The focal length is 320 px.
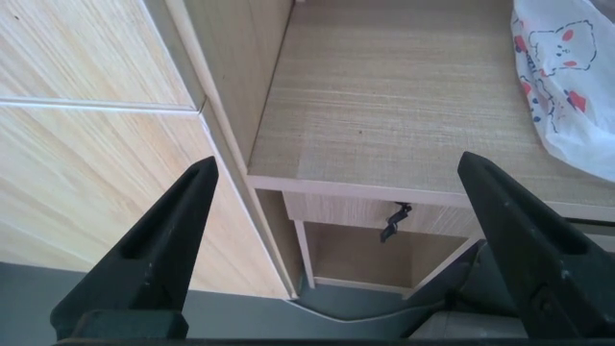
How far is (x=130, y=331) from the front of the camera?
6.3cm

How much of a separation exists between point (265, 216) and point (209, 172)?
32.3 centimetres

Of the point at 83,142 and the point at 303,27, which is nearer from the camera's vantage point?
the point at 83,142

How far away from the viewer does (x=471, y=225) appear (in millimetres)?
404

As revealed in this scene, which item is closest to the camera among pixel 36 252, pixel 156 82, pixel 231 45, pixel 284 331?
pixel 156 82

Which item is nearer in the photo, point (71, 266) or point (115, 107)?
point (115, 107)

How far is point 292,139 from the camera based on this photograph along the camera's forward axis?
1.158 feet

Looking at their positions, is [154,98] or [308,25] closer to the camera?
[154,98]

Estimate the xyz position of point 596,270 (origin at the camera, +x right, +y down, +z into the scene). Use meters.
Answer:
(0.068, 0.022, 0.075)

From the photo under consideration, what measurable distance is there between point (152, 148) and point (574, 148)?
0.393 metres

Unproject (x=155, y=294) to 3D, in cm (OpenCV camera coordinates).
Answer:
(-3.8, 2.9, 7.9)

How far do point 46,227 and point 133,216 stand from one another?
0.206m

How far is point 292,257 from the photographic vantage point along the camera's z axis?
2.337ft

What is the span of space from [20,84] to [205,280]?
60.2 centimetres

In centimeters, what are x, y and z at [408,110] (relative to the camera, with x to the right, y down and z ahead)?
(11.9, -8.0, 37.1)

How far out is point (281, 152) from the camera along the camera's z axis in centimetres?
34.5

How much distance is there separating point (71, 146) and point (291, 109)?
224mm

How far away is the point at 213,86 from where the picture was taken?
0.776ft

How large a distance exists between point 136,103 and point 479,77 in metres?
0.385

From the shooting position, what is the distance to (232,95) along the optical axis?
10.69 inches

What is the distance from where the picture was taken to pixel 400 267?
84.3 cm

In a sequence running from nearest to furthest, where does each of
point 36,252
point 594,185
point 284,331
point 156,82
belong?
1. point 156,82
2. point 594,185
3. point 36,252
4. point 284,331

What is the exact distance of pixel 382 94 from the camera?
38.5 centimetres
